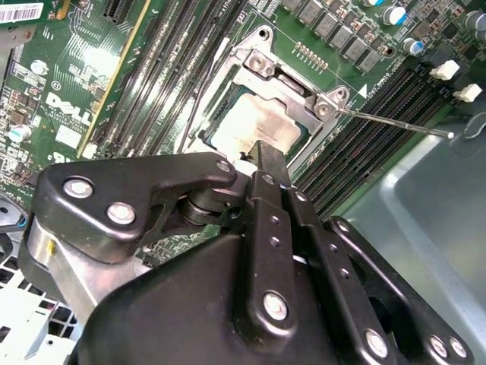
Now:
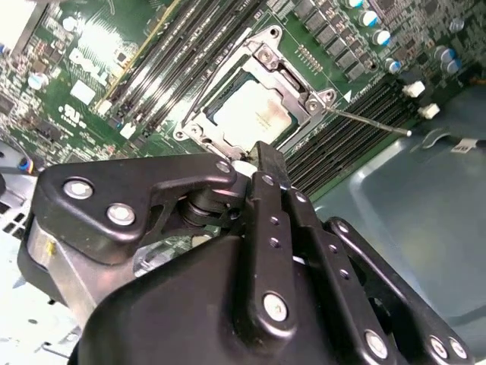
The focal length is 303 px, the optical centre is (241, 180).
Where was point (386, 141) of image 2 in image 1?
[418, 135]
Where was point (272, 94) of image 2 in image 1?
[273, 105]
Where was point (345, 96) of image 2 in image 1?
[360, 92]
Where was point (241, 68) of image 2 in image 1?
[232, 81]
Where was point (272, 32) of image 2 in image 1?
[262, 33]
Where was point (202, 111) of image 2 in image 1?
[197, 136]
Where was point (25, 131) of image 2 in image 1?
[19, 185]
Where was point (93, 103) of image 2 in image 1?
[80, 146]
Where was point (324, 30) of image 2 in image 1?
[323, 20]
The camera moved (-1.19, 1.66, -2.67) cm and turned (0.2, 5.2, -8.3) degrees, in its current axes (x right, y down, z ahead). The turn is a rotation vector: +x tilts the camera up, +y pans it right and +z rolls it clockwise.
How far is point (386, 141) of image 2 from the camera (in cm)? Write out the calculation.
Same point in image 1: (418, 135)
Lens distortion: small
Corrected for the turn = (418, 135) rotated by (-0.2, -5.2, 8.3) degrees = (387, 161)
Disparity in y = 161 − 141 = 20 px
Pixels from centre = 161 − 180 = -19 px
Depth = (focal length × move down − pixels from centre × move ahead) ÷ disparity = (303 × 1.66 − (-19) × (-2.67)) ÷ 20 = (502.98 − 50.73) ÷ 20 = 452.25 ÷ 20 = 22.6 cm
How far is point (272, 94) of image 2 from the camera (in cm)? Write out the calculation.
Same point in image 1: (273, 105)
Lens distortion: small
Corrected for the turn = (273, 105) rotated by (-0.2, -5.2, 8.3) degrees = (256, 110)
Disparity in x = 256 − 272 = -16 px
Pixels from centre = 256 − 241 = 15 px
Depth = (focal length × move right − pixels from centre × move ahead) ÷ disparity = (303 × (-1.19) − 15 × (-2.67)) ÷ (-16) = (-360.57 − (-40.05)) ÷ (-16) = -320.52 ÷ (-16) = 20.0 cm
